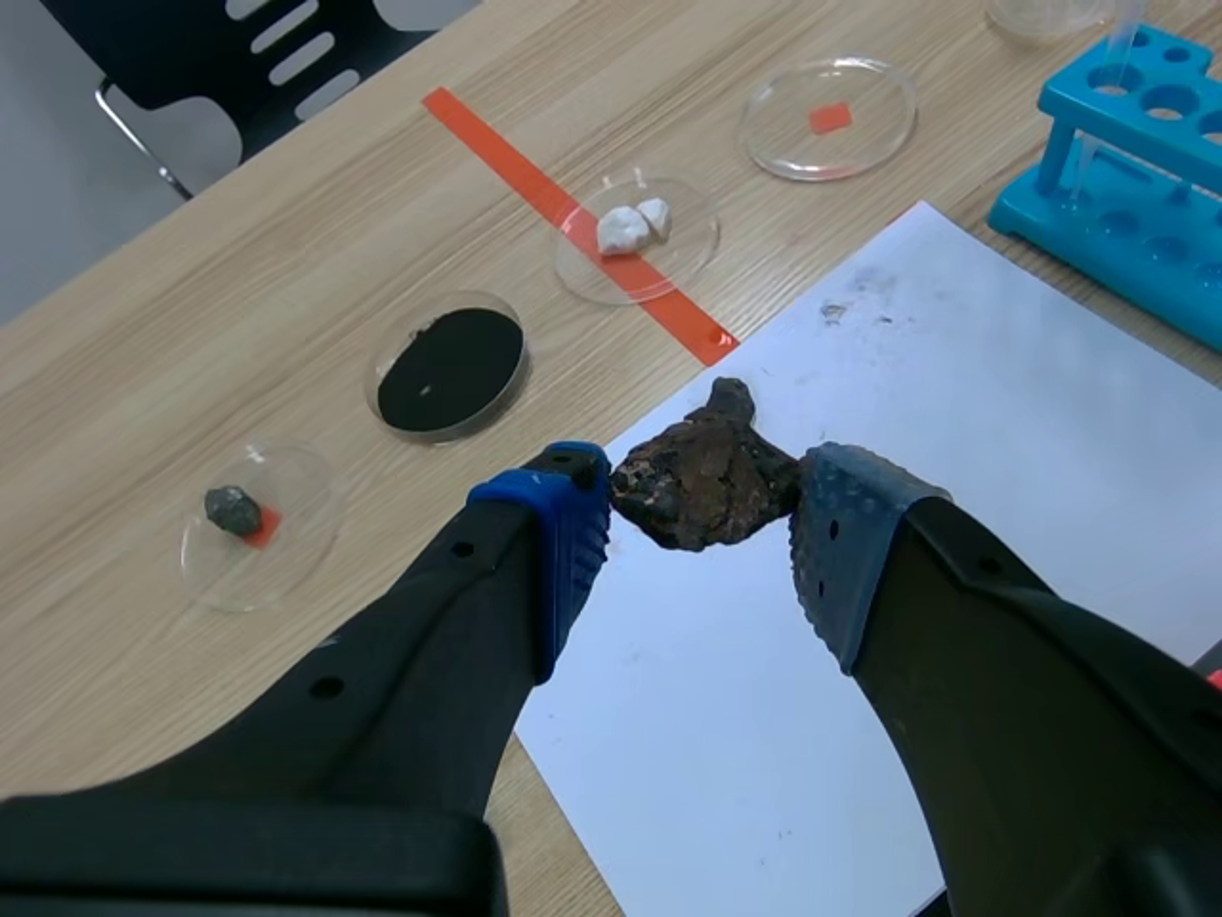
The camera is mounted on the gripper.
The darker mineral near (707, 482) is approximately 3.0 cm in width.
Of the white paper sheet near (722, 772) and the blue test tube rack near (1138, 228), the one with the larger depth is the blue test tube rack.
